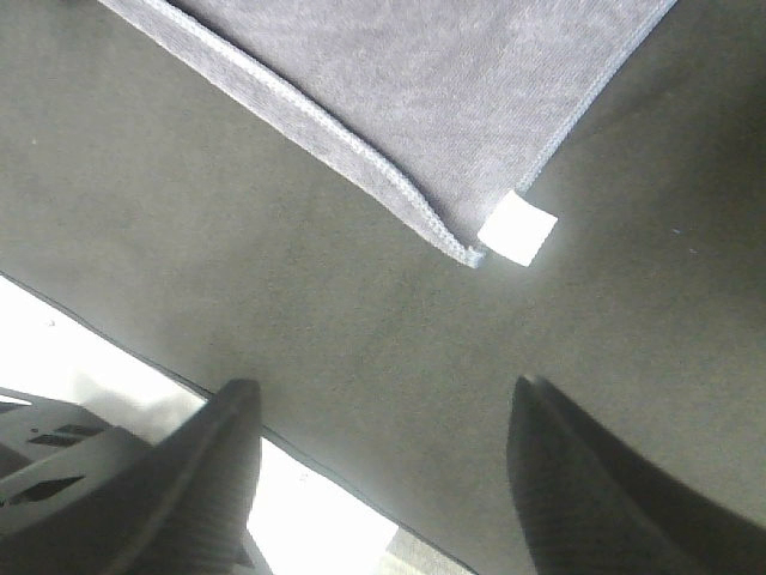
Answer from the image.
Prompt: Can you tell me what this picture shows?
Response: Two dark, blurry gripper fingers are in front of a dark grey-green surface, where a corner of a grey cloth with stitched edges and a small white tag is lying.

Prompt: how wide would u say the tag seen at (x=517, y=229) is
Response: 2.6 centimeters

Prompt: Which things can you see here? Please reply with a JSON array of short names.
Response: ["grey cloth with stitched edges", "small white tag", "dark grey-green surface covering", "white surface at the lower left", "two dark gripper fingers"]

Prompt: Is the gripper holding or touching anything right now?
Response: Nothing that can be seen

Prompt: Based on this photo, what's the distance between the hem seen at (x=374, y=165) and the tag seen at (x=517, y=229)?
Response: 7.1 centimeters

